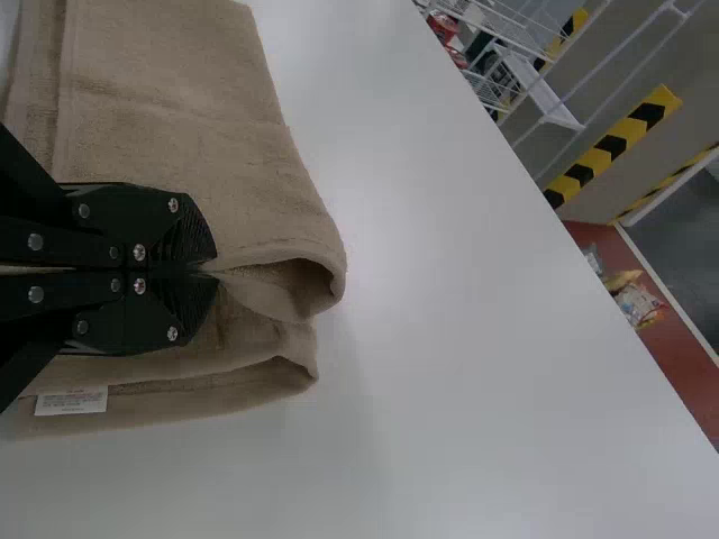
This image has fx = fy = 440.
> Is the spot at pixel (x=374, y=58) less than 30 centimetres from the camera? Return a boolean.
False
> For the spot at pixel (x=147, y=501) and the spot at pixel (x=189, y=179), whose distance to the camera is larger? Tell me briefly.
The spot at pixel (x=189, y=179).
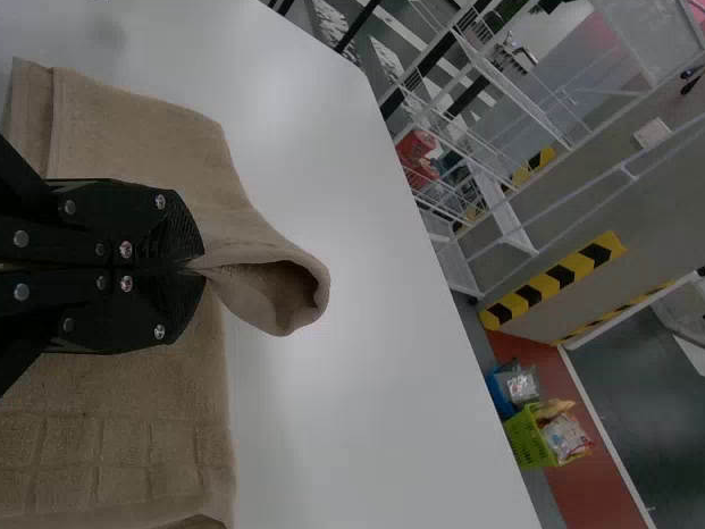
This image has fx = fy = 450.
> Is the spot at pixel (x=336, y=363) less than 64 centimetres from the camera? Return a boolean.
True
> For the spot at pixel (x=66, y=505) and the spot at pixel (x=660, y=332), whose distance to the camera is larger? Tell me briefly.
The spot at pixel (x=660, y=332).
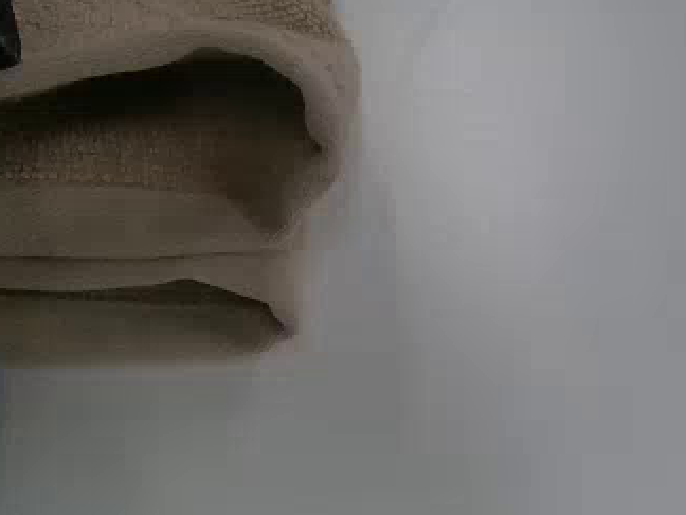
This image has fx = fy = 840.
> Is the spot at pixel (x=153, y=249) less than 9 centimetres from the camera? Return a boolean.
False
> For the spot at pixel (x=236, y=452) and the spot at pixel (x=386, y=113), whose distance to the camera is larger? Tell me briefly.
The spot at pixel (x=386, y=113).
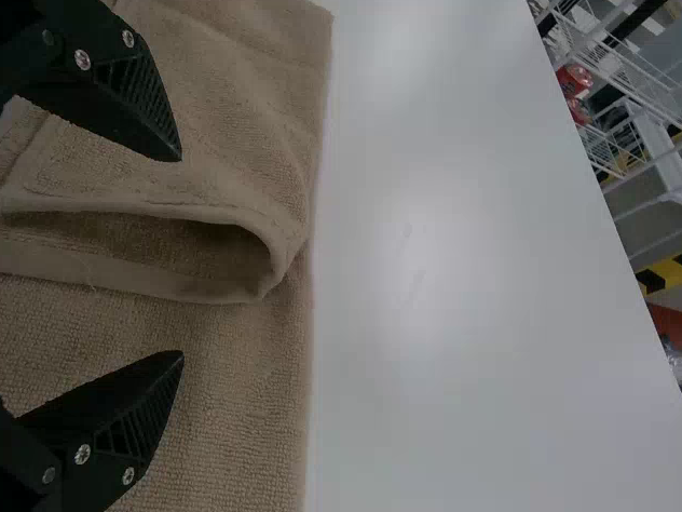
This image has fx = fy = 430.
> Is the spot at pixel (x=632, y=323) less than 20 centimetres from the camera? Return a boolean.
False
> For the spot at pixel (x=621, y=144) and the spot at pixel (x=207, y=398), whose distance to the camera is larger? Tell me briefly.
The spot at pixel (x=621, y=144).
